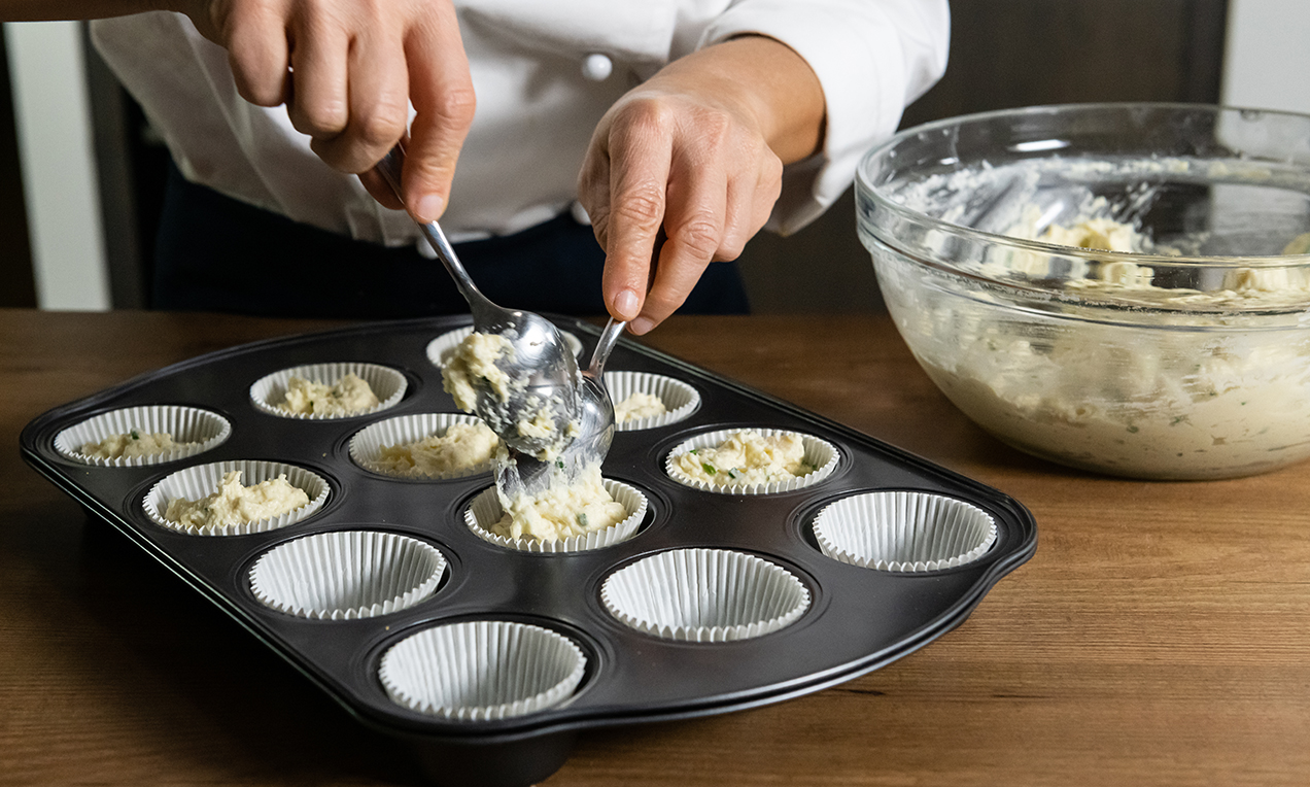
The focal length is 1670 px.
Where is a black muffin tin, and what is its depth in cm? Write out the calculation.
Position in the image: (540, 584)
Edge pixels: (29, 458), (972, 608)
Apparent size = sqrt((972 - 29)^2 + (608 - 458)^2) = 955 px
True size ≈ 34.1 cm
Distance from the camera = focal length * true size / apparent size = 1670 * 34.1 / 955 = 59.6 cm
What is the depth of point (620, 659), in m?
0.541
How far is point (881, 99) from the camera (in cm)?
82.4
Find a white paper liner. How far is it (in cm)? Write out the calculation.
Position in the image: (482, 671)
Edge pixels: (377, 674), (584, 665)
Apparent size = sqrt((584 - 377)^2 + (674 - 665)^2) = 207 px
True size ≈ 7.0 cm
Distance from the camera = focal length * true size / apparent size = 1670 * 7.0 / 207 = 56.5 cm
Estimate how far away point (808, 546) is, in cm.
61.6
